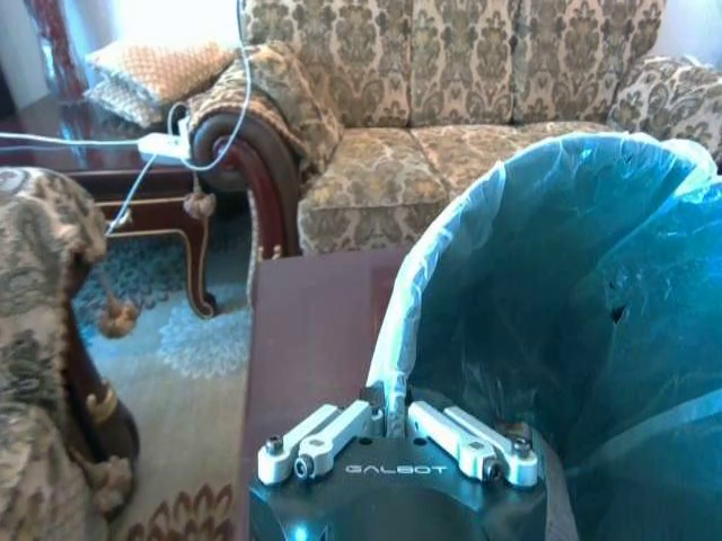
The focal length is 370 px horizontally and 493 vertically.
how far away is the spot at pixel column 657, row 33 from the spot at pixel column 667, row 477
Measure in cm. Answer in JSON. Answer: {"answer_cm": 218.3}
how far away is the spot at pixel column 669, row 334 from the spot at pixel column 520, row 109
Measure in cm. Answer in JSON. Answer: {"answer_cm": 171.8}
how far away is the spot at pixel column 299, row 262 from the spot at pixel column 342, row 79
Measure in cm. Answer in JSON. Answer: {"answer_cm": 96.9}
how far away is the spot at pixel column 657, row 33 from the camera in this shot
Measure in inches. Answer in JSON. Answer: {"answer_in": 70.3}
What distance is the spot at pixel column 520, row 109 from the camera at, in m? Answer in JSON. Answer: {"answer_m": 1.776}
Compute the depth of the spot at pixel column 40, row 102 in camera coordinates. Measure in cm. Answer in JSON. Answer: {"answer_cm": 162.3}
